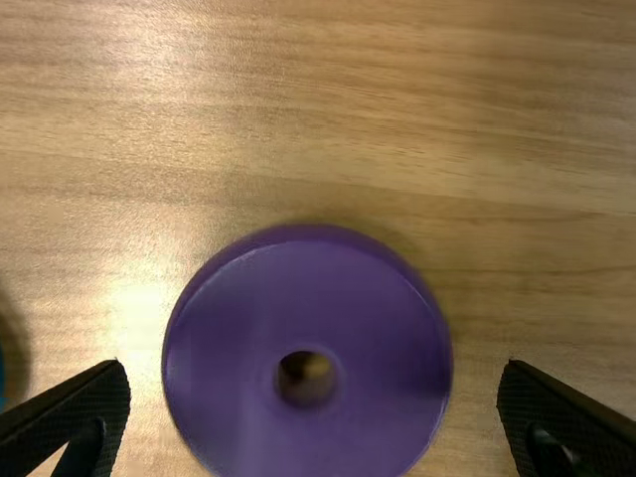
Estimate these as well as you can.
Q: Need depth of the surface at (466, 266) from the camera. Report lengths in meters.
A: 0.111 meters.
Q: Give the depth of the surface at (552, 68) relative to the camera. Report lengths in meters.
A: 0.103 meters.
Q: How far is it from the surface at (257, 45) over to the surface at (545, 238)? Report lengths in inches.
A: 3.8 inches.
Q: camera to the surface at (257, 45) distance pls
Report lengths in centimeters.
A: 10.4 centimeters.
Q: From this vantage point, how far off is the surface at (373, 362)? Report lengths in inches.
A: 3.7 inches.
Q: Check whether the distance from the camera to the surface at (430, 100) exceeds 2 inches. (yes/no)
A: Yes.
